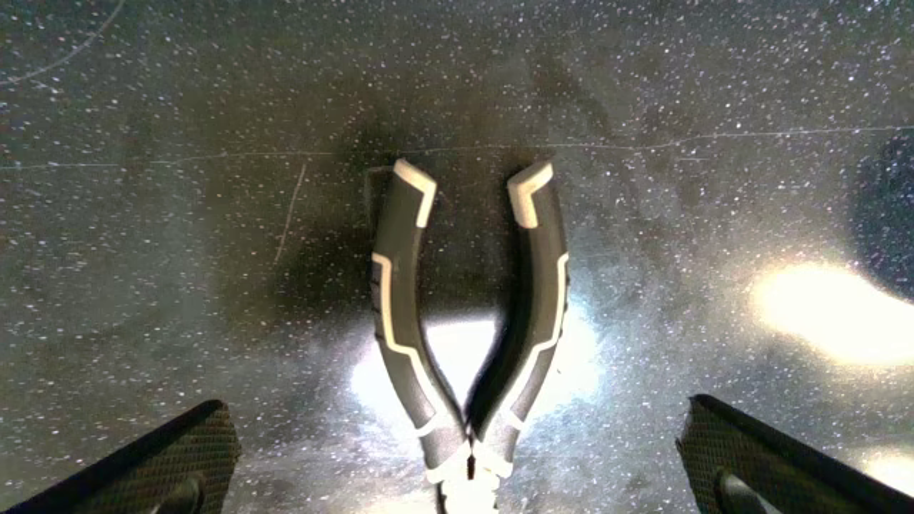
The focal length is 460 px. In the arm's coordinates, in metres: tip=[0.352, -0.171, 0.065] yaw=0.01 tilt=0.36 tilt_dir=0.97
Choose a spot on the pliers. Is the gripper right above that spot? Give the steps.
Pliers: at (409, 351)
Going straight down, the gripper lands at: (430, 361)
Offset right in the picture ≈ -0.006 m
Offset up in the picture ≈ 0.003 m
Picture right, in the arm's axes = (cos(yaw), sin(yaw)) = (cos(0.01), sin(0.01)) = (1.000, 0.010)
Picture up, in the arm's axes = (-sin(yaw), cos(yaw)) = (-0.010, 1.000)
Move = offset right * picture right + offset up * picture up = -0.006 * (1.000, 0.010) + 0.003 * (-0.010, 1.000) = (-0.006, 0.003) m
Goal = tip + move = (0.352, -0.171) + (-0.006, 0.003) = (0.346, -0.168) m
Length of the move = sqrt((-0.006)^2 + 0.003^2) = 0.007 m
Lined up (within 0.02 m)? 0.007 < 0.02, so yes
